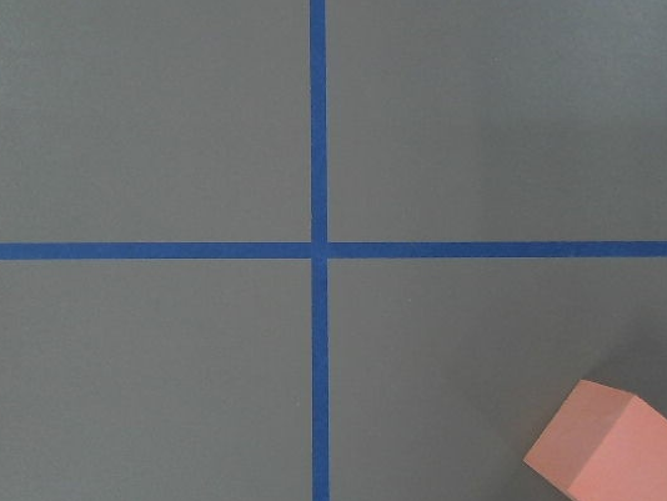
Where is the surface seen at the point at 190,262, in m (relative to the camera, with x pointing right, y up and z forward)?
(-0.088, -0.008, 0.355)

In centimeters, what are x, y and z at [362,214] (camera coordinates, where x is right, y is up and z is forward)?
(1.8, 2.3, 36.3)

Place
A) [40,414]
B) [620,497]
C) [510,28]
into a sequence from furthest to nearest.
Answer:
[510,28] > [40,414] > [620,497]

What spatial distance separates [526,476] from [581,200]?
17.6 cm

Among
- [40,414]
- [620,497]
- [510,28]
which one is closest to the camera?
[620,497]

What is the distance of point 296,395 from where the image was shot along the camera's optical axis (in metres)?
0.353

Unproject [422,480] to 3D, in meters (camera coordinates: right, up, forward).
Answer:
(0.055, -0.141, 0.353)

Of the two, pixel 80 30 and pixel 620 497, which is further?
pixel 80 30

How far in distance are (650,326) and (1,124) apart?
424 mm

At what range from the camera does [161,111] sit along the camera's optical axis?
0.361m

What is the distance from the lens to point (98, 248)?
352 mm

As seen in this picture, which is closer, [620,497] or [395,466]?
[620,497]

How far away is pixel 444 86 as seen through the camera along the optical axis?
0.372 meters

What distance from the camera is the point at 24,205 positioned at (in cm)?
35.2

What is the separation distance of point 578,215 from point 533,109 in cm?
7.3

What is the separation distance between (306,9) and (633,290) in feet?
0.896

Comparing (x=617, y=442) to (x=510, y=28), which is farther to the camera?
(x=510, y=28)

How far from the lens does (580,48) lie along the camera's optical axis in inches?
14.93

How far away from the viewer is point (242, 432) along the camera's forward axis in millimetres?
349

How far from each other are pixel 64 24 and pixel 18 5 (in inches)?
1.24

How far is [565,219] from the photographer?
370 mm

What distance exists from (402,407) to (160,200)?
197 mm

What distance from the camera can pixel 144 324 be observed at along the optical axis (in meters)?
0.350
